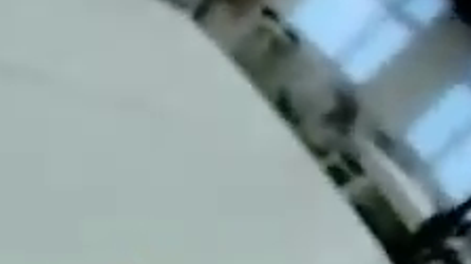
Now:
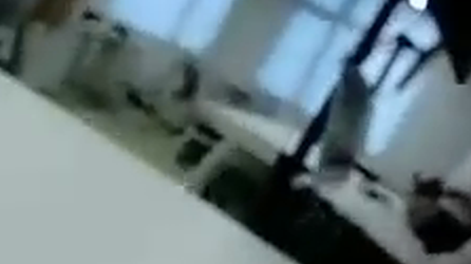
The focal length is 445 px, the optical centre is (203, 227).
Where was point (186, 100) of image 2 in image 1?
[339, 127]
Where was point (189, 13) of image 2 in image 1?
[358, 45]
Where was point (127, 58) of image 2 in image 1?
[292, 65]
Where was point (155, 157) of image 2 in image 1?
hidden
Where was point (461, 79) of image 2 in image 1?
out of view
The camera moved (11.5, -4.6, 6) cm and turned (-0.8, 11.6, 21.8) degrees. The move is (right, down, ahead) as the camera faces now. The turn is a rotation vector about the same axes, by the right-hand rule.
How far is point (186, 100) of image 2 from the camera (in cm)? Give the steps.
Match in image 1: (339, 127)
Lens distortion: too large to triangulate
Depth: about 431.6 cm
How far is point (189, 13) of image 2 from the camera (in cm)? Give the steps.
Match in image 1: (358, 45)
Lens distortion: too large to triangulate
Depth: about 425.0 cm
